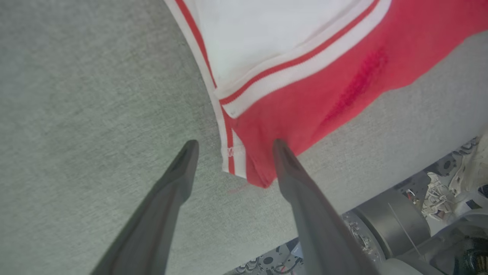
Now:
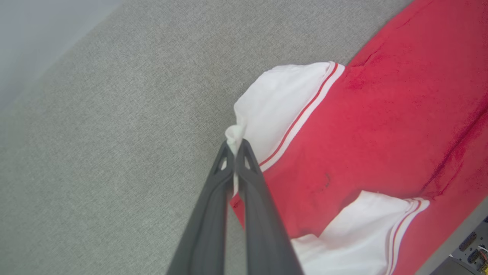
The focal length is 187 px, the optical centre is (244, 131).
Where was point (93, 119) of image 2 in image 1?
out of view
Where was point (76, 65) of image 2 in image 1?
out of view
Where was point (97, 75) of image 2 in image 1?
out of view
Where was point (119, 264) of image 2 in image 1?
out of view
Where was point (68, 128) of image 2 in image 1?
out of view
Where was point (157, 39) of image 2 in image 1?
out of view
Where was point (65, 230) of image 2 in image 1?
out of view
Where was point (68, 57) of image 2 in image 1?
out of view
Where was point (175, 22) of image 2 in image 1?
out of view
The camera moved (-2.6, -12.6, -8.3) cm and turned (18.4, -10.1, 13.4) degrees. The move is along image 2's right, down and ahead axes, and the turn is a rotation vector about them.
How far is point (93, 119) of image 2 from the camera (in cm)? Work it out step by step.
Same point in image 1: out of view, so can't triangulate
Depth by eye ≈ 20.7 cm
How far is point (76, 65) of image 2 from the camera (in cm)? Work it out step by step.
Same point in image 1: out of view, so can't triangulate
Depth by eye ≈ 21.9 cm
